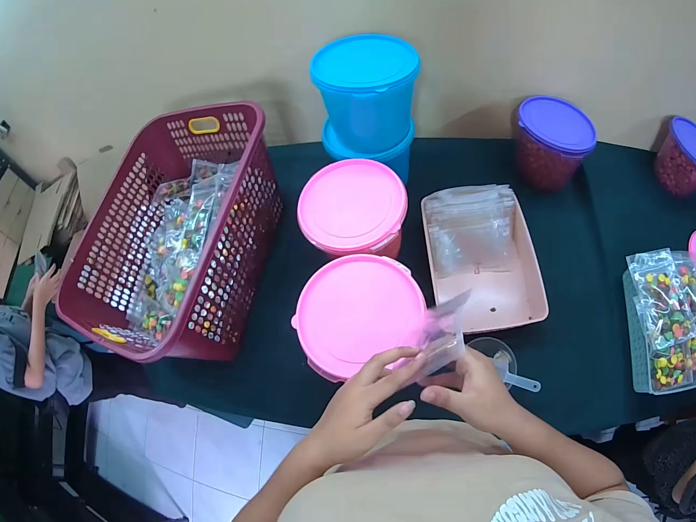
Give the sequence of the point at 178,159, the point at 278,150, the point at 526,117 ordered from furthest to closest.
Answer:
the point at 278,150 → the point at 178,159 → the point at 526,117

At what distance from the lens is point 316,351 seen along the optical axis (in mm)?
520

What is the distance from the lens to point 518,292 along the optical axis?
67.9 centimetres

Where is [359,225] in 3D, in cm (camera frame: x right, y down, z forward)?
(2.1, -6.5, 61.1)

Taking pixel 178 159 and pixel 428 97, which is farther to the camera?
pixel 178 159

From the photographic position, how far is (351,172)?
649 mm

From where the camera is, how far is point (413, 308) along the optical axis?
509 mm

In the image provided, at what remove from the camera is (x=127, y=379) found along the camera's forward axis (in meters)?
0.844

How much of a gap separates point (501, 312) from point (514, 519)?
53.3 cm

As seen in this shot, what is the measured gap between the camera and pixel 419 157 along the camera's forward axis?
986 millimetres

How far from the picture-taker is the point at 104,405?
5.174 feet

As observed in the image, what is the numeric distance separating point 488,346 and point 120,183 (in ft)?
3.132

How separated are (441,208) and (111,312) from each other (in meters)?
0.849

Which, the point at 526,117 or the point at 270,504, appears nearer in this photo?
the point at 270,504

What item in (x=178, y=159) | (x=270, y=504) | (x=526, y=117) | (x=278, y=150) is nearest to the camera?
(x=270, y=504)

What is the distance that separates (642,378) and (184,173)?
1270mm

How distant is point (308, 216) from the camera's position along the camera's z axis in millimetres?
640

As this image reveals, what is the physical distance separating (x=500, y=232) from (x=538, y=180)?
0.768 ft

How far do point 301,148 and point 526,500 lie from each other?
1015 millimetres

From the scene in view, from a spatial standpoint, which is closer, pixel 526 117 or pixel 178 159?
pixel 526 117

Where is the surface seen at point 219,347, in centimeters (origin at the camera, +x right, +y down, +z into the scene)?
(-26.6, 17.6, 63.1)

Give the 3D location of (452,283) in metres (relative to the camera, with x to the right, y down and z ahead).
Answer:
(0.228, 0.048, 0.702)

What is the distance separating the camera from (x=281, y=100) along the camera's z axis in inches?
33.85
